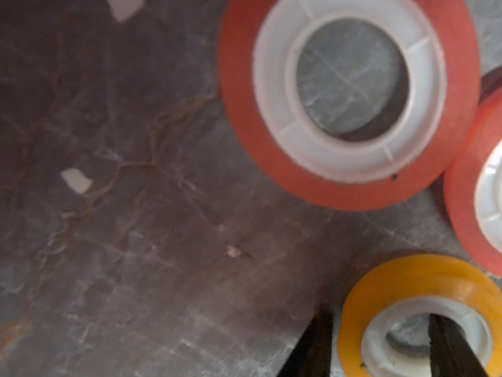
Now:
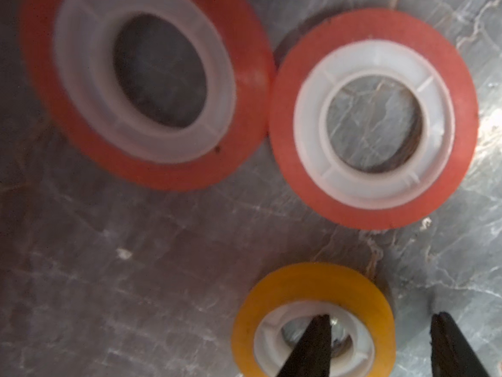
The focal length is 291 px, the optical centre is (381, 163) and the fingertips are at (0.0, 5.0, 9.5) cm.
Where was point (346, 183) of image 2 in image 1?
out of view
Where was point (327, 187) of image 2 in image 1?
[486, 232]
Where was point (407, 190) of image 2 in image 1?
out of view
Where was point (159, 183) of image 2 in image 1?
[317, 198]
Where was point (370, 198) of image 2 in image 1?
out of view
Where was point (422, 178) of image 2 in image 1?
out of view
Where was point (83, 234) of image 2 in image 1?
[195, 225]
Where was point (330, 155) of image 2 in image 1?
[500, 203]
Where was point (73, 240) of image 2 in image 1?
[182, 229]
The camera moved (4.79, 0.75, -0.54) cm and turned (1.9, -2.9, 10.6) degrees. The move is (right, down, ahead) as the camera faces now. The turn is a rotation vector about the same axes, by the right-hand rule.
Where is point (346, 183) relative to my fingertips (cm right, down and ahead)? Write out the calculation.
Same point in image 1: out of view, so can't triangulate
Estimated depth ~ 7.7 cm
Right of the camera = (x - centre x) * depth / focal length = (346 - 381) * 7.7 / 291 = -0.9 cm
Down from the camera = (y - centre y) * depth / focal length = (183 - 163) * 7.7 / 291 = 0.5 cm
Offset = (right, down, depth) - fingertips = (-0.9, 0.5, 7.7) - (0.0, 5.0, 9.5) = (-0.9, -4.5, -1.8) cm
Is that point where the fingertips would close? no
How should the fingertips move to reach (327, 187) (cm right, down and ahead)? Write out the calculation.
Same point in image 1: (486, 232)
Lens distortion: small
Without the rotation = (486, 232) rotated by (-1.9, 2.9, -10.6) degrees = (516, 221)
Disparity in x = 516 - 327 = 189 px
Pixels from centre = 516 - 381 = 135 px
Depth = (focal length * move right - pixels from centre * move ahead) / disparity = (291 * 4.79 - 135 * (-0.54)) / 189 = (1393.89 - (-72.9)) / 189 = 1466.79 / 189 = 7.8 cm
Right of the camera = (x - centre x) * depth / focal length = (327 - 381) * 7.8 / 291 = -1.4 cm
Down from the camera = (y - centre y) * depth / focal length = (187 - 163) * 7.8 / 291 = 0.6 cm
Offset = (right, down, depth) - fingertips = (-1.4, 0.6, 7.8) - (0.0, 5.0, 9.5) = (-1.4, -4.4, -1.7) cm
Is that point where the fingertips would close? no
